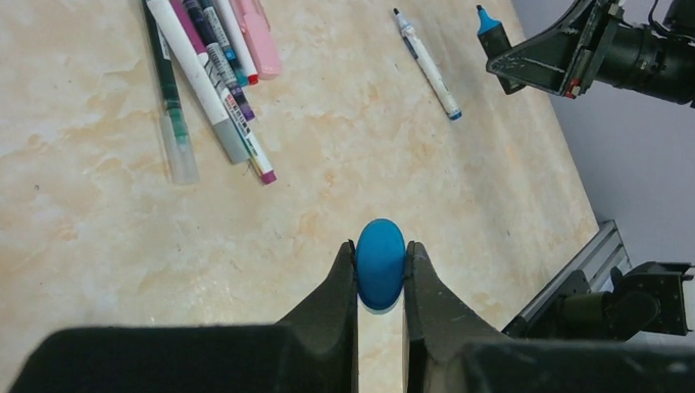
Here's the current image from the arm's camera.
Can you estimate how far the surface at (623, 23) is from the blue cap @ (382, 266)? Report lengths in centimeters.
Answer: Somewhere around 42.7 cm.
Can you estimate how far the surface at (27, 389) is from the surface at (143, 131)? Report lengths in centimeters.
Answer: Somewhere around 27.4 cm.
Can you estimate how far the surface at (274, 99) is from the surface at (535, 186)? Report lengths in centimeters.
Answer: Somewhere around 40.8 cm.
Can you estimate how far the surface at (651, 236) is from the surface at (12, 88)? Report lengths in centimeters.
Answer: Somewhere around 84.9 cm.
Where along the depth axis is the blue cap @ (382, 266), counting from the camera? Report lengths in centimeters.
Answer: Depth: 12.5 cm.
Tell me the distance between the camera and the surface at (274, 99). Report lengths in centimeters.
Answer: The camera is 35.1 cm from the surface at (274, 99).
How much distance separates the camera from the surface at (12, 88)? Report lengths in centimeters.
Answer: Approximately 24.5 cm.
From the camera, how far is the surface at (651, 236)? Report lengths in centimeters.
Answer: Looks like 71.2 cm.
